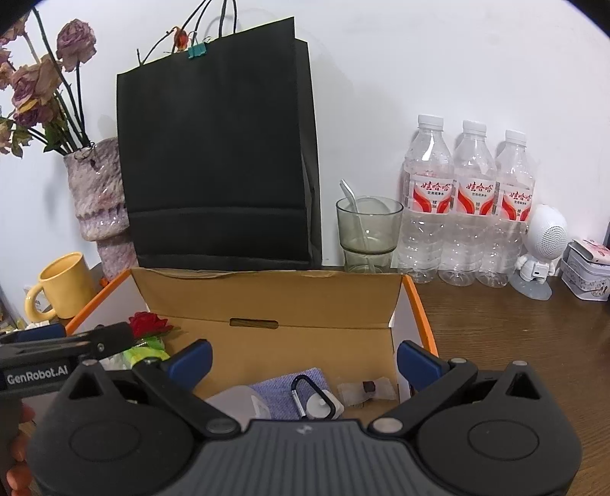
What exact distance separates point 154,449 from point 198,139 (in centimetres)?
30.7

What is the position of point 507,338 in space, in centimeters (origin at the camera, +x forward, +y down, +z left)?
(26.6, 7.5, -23.6)

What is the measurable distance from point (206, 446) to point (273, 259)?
28.1 cm

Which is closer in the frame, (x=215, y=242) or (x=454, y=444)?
(x=454, y=444)

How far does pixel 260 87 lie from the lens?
228 millimetres

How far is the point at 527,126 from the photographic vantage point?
27.1cm

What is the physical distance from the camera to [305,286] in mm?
281

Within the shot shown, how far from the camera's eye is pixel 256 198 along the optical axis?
28.9 centimetres

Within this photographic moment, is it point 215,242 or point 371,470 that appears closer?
point 371,470

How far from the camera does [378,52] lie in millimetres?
274

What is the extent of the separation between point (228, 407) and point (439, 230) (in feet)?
1.025

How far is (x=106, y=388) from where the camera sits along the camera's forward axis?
0.061 metres

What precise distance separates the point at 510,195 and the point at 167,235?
45.1cm

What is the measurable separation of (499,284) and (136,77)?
0.579 m

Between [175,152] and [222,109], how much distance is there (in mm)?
79

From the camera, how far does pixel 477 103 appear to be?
279 mm

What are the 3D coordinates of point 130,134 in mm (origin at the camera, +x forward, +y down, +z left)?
(274, -177, 223)

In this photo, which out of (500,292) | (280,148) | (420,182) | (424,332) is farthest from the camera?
(500,292)

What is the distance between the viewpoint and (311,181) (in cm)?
31.6

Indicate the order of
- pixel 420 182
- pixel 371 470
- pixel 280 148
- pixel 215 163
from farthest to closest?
1. pixel 420 182
2. pixel 215 163
3. pixel 280 148
4. pixel 371 470

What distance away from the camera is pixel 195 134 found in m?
0.268

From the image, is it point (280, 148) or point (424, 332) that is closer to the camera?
point (424, 332)

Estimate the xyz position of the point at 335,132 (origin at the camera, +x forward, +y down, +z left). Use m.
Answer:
(0.344, -0.191, -0.039)
